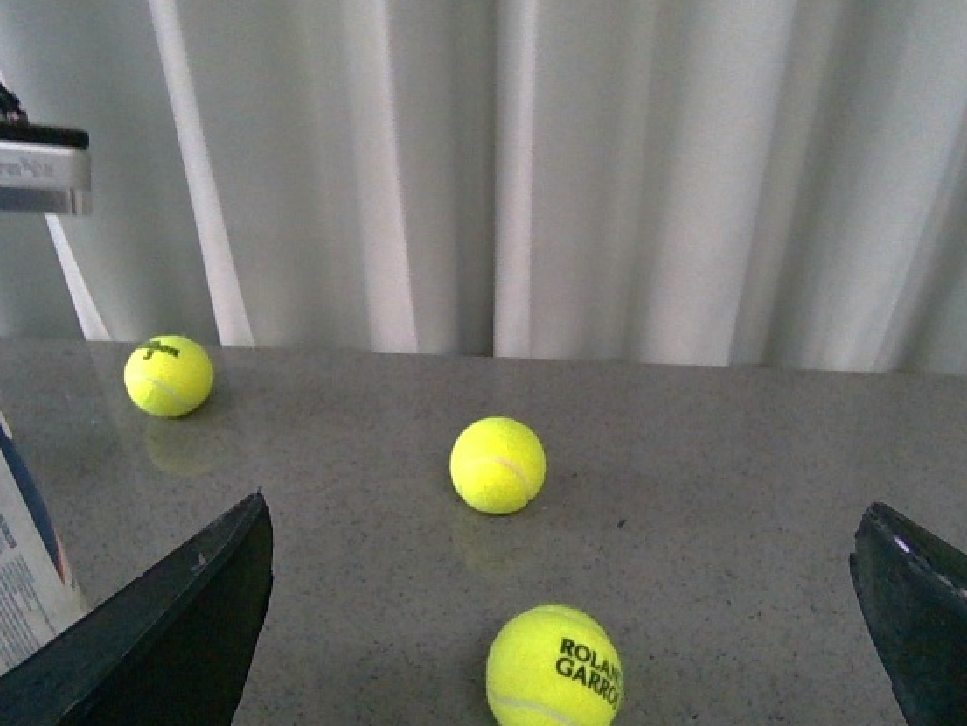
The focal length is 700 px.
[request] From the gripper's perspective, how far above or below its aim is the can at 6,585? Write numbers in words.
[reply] down: one hundred forty-one millimetres
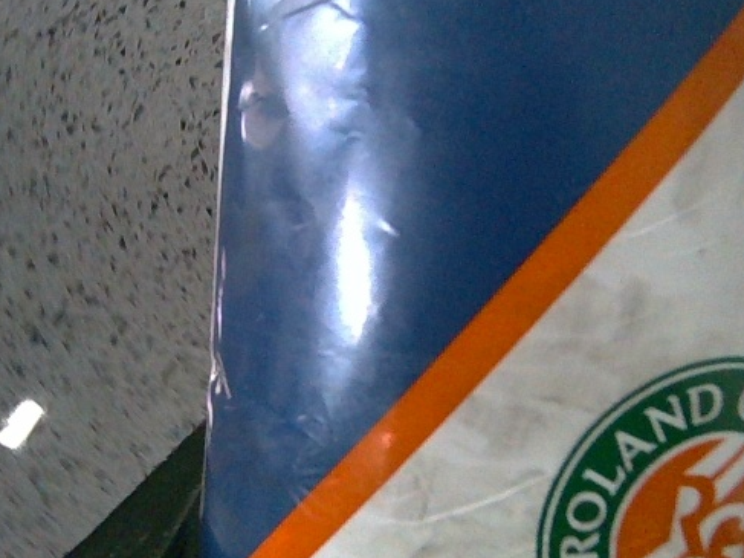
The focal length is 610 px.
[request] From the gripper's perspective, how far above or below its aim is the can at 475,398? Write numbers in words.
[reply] up: thirty millimetres
